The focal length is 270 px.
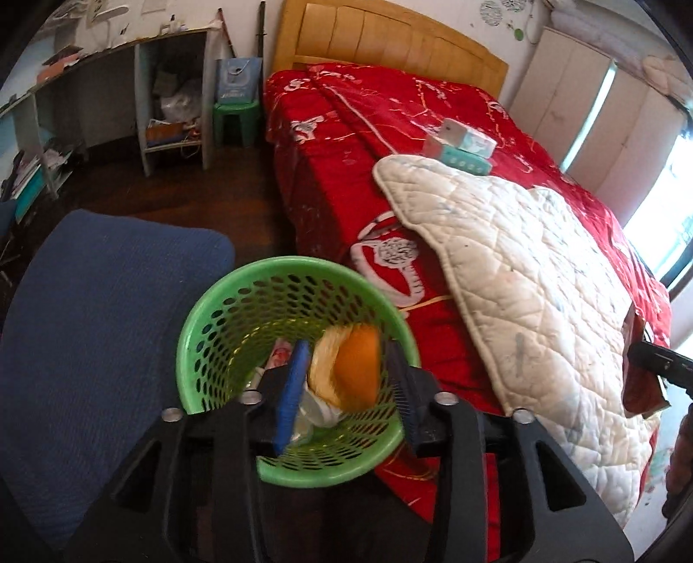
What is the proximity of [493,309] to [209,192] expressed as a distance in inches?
47.74

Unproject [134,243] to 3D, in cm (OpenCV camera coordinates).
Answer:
(-32.0, -5.5, 30.3)

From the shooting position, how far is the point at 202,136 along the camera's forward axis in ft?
3.395

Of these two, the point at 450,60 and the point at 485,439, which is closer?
the point at 485,439

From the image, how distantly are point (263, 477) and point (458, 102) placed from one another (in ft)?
5.920

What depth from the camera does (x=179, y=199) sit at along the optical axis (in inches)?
39.38

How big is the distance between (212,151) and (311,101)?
74.2cm

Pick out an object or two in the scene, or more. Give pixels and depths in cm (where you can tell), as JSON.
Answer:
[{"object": "blue chair seat", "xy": [95, 329]}, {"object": "green mesh basket", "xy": [216, 312]}, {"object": "orange peel", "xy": [346, 368]}, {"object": "red cover", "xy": [346, 143], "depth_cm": 59.0}]

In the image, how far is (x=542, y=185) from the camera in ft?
2.688

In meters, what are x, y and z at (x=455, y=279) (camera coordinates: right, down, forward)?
(0.128, -0.001, 0.303)

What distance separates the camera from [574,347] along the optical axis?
0.795 feet

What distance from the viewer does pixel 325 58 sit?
1.146 m

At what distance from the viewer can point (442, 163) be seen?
18.92 inches

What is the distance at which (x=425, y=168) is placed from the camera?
0.450 metres

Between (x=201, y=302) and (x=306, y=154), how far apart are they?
46.0cm

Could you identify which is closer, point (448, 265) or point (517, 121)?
point (448, 265)

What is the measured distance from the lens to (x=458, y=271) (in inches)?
11.96

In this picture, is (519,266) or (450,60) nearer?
(519,266)
